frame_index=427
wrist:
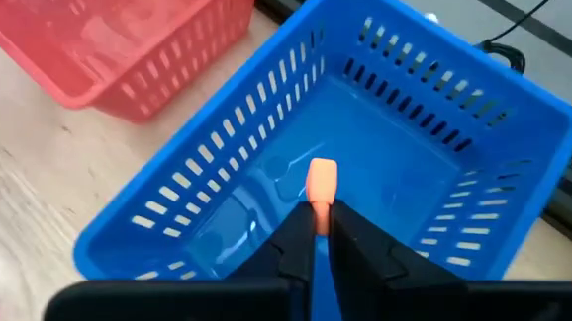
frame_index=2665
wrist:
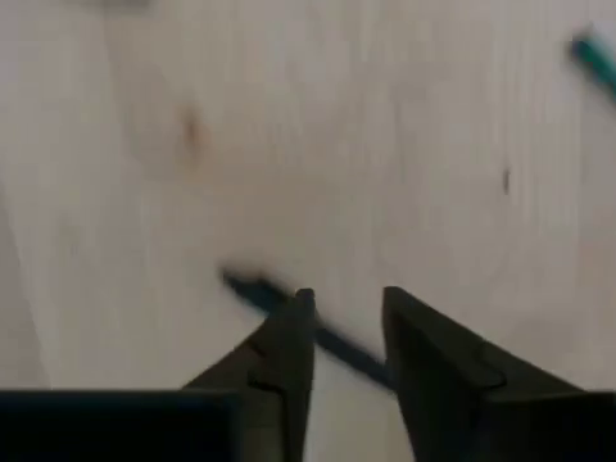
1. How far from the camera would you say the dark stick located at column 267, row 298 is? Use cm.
About 17.0 cm
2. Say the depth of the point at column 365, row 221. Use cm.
About 17.2 cm
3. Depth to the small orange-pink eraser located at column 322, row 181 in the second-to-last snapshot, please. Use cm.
About 10.7 cm
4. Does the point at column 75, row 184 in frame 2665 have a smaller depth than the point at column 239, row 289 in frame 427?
No
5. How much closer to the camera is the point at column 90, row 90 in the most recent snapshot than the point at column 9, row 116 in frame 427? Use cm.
2.9 cm
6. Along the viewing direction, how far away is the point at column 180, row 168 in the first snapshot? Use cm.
About 12.2 cm
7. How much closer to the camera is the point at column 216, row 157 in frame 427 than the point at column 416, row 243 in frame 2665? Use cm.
3.9 cm
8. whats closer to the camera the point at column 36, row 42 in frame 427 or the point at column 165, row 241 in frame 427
The point at column 165, row 241 in frame 427
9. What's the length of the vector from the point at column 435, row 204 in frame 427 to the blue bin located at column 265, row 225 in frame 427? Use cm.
About 8.7 cm
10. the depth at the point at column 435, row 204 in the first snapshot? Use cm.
About 16.2 cm
